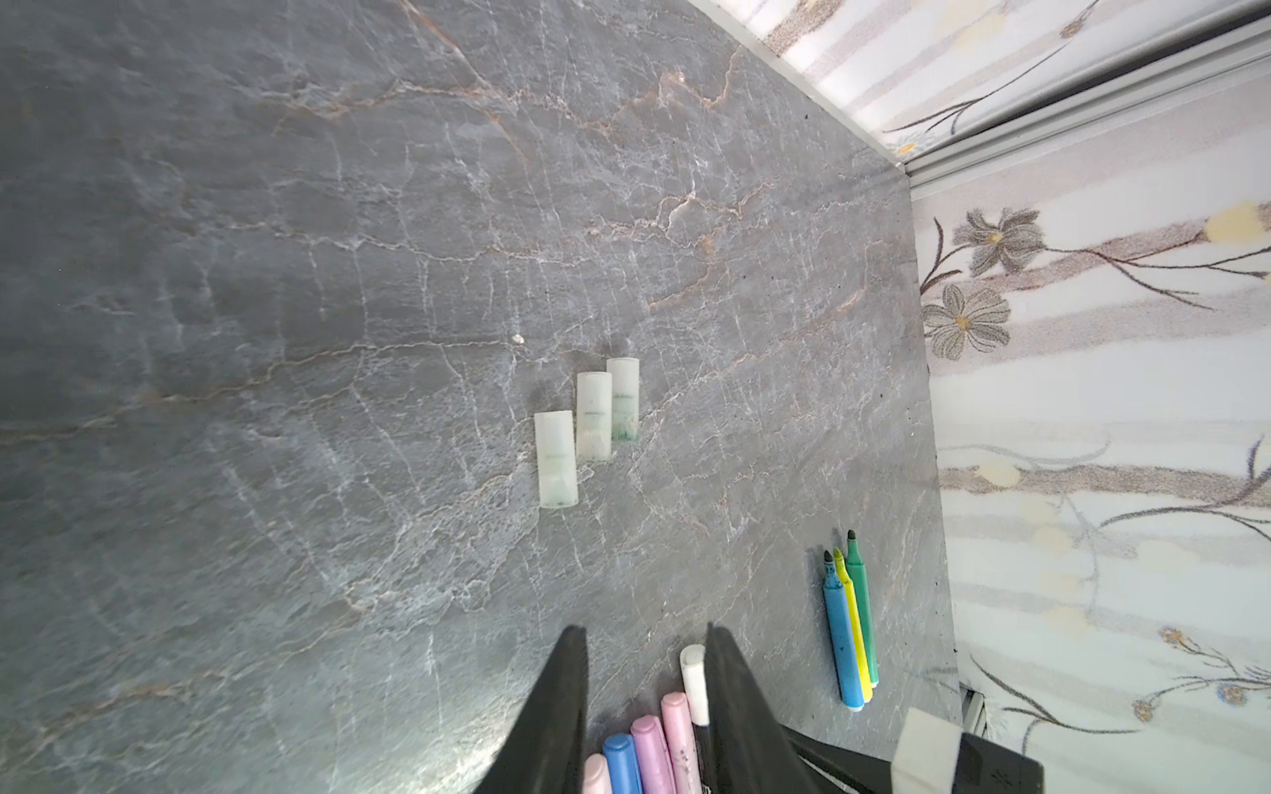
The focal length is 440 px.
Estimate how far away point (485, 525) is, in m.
0.165
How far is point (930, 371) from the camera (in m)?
0.668
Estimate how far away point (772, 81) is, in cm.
34.3
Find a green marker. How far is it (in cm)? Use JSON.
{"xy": [854, 566], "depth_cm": 36.5}
